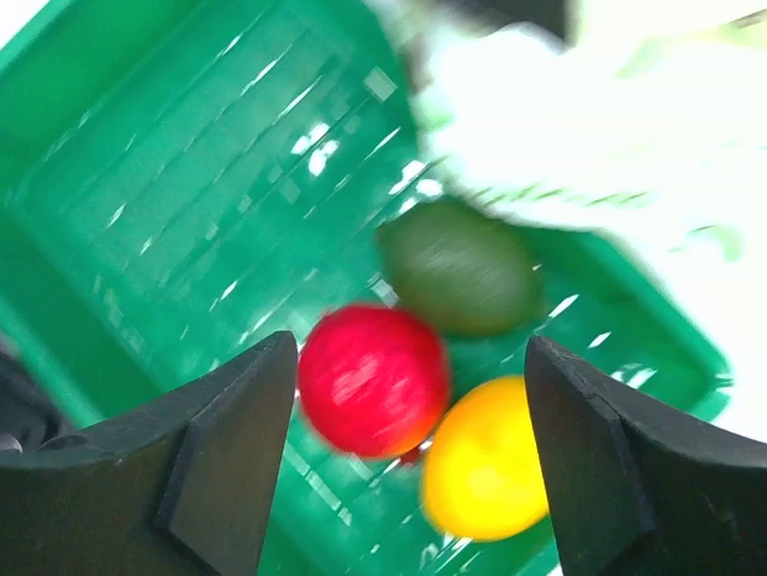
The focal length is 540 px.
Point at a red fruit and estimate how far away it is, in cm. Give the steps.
Position in the image: (374, 381)
Edges: (374, 304), (374, 459)
Size in the image = 459 − 304 = 155 px
True size ≈ 7.2 cm
Distance from the camera = focal length × true size ÷ size in the image = 540 × 7.2 ÷ 155 = 25.1 cm
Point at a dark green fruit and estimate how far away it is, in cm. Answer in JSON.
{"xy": [460, 267], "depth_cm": 24.9}
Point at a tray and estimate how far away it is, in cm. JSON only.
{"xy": [184, 192], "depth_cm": 32.2}
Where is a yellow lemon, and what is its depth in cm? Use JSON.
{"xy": [484, 459], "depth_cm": 24.5}
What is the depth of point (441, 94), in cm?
19.3
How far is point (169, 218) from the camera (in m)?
0.32
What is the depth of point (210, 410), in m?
0.09
